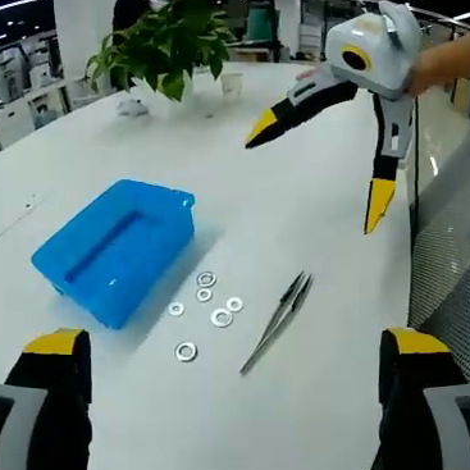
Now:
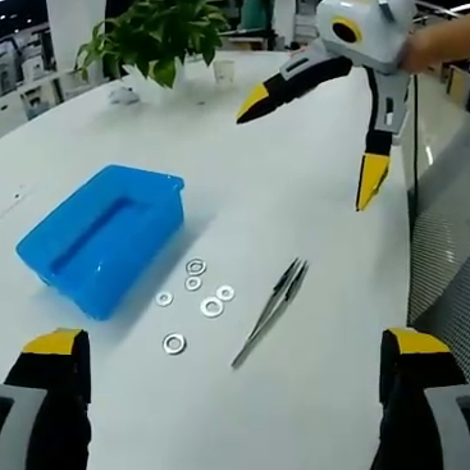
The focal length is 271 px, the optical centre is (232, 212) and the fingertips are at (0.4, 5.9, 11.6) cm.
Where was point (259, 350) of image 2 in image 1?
[266, 359]
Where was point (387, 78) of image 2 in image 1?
[393, 104]
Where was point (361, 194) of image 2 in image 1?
[369, 218]
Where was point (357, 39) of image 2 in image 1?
[367, 66]
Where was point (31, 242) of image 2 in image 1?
[46, 253]
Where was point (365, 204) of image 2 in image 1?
[373, 227]
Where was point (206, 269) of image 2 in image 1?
[216, 281]
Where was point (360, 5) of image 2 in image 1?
[370, 34]
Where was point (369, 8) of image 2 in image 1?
[379, 37]
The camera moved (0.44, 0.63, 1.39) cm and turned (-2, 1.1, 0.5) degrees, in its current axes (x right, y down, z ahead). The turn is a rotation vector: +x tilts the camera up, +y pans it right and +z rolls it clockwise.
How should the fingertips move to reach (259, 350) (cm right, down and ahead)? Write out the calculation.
Match in image 1: (266, 359)
Lens distortion: too large to triangulate
Depth by eye ≈ 19.3 cm
Right of the camera ≈ 2.1 cm
Down from the camera ≈ 10.9 cm
From the fingertips = (right, down, depth) - fingertips = (2.1, 10.9, 19.3) - (0.4, 5.9, 11.6) = (1.7, 5.0, 7.7) cm
If I closed now, would that point be between the fingertips? no
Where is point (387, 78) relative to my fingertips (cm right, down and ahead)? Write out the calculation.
Match in image 1: (393, 104)
Lens distortion: too large to triangulate
Depth by eye ≈ 19.0 cm
Right of the camera ≈ 13.7 cm
Down from the camera ≈ -11.9 cm
From the fingertips = (right, down, depth) - fingertips = (13.7, -11.9, 19.0) - (0.4, 5.9, 11.6) = (13.3, -17.8, 7.4) cm
If I closed now, would that point be between the fingertips? no
